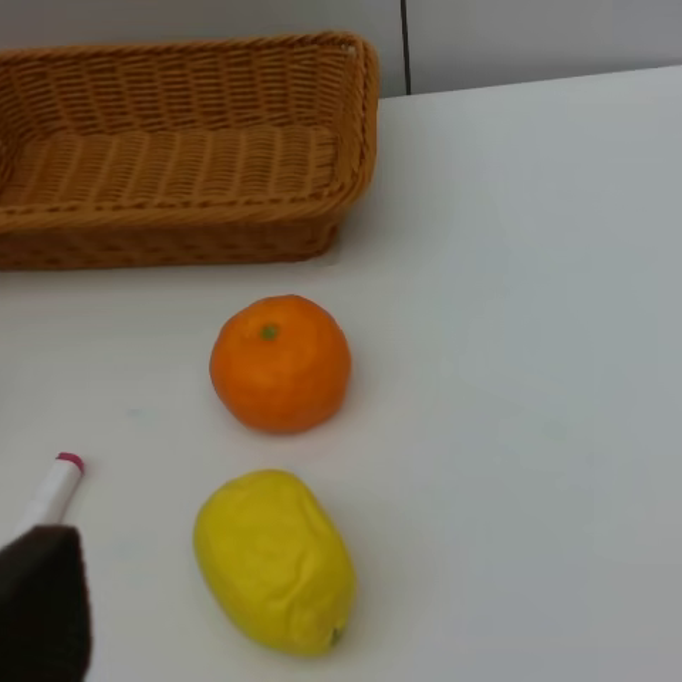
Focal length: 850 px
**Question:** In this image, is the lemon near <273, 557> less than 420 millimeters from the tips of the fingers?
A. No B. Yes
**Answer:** B

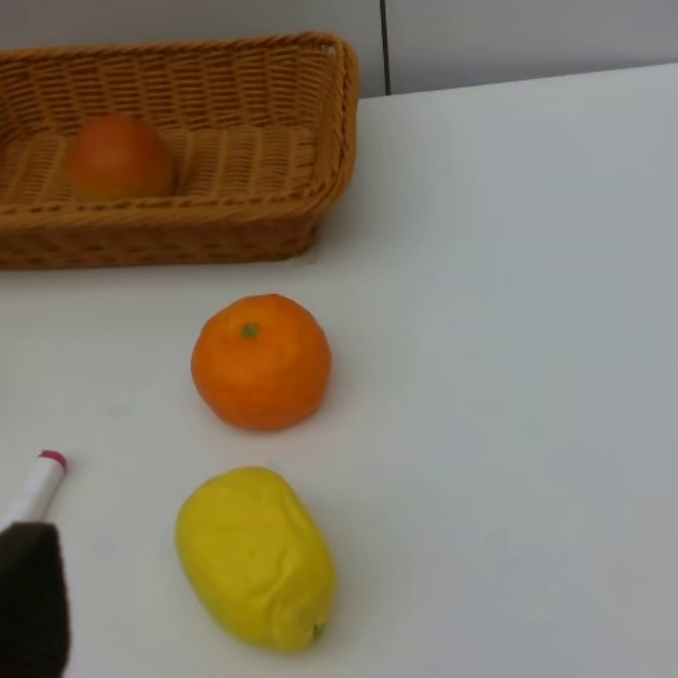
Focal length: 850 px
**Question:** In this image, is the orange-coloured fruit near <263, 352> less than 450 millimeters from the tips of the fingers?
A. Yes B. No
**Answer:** A

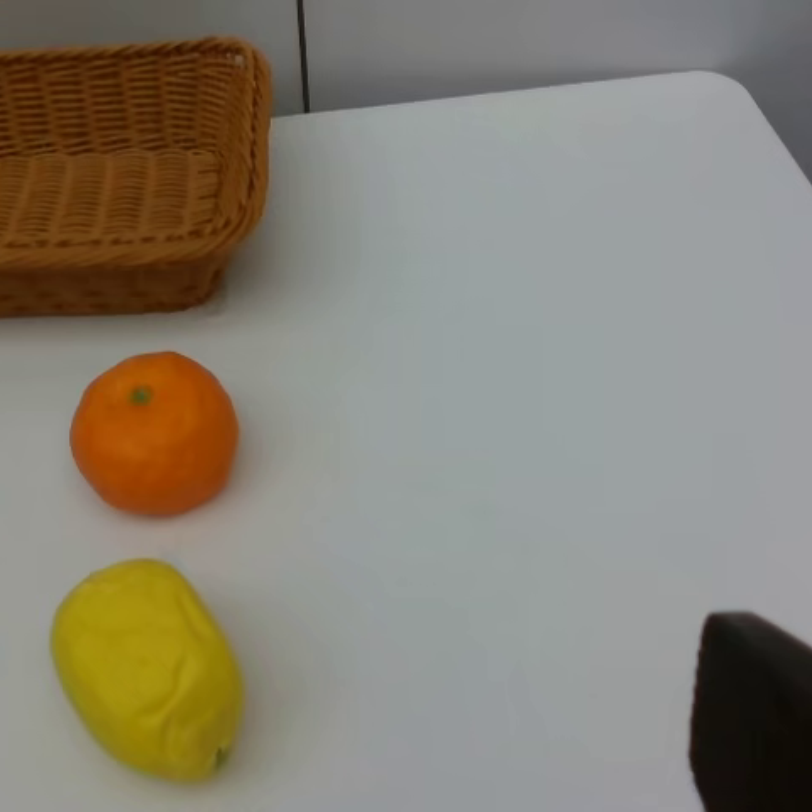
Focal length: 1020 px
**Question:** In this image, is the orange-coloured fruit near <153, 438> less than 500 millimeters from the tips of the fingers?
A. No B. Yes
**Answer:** B

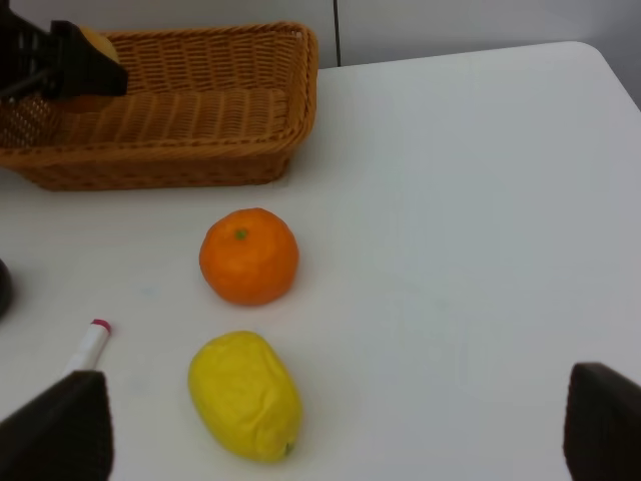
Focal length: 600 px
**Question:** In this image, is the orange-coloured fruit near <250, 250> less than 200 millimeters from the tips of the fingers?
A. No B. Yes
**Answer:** A

